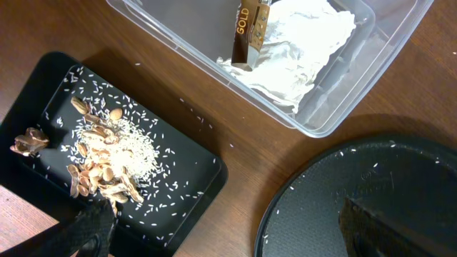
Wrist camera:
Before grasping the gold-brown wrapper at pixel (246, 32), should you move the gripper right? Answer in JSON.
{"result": true}
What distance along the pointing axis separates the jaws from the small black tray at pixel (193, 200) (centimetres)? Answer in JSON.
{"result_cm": 18.4}
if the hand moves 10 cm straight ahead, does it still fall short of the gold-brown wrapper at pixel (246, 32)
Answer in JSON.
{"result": true}
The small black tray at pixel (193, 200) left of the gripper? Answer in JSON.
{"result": true}
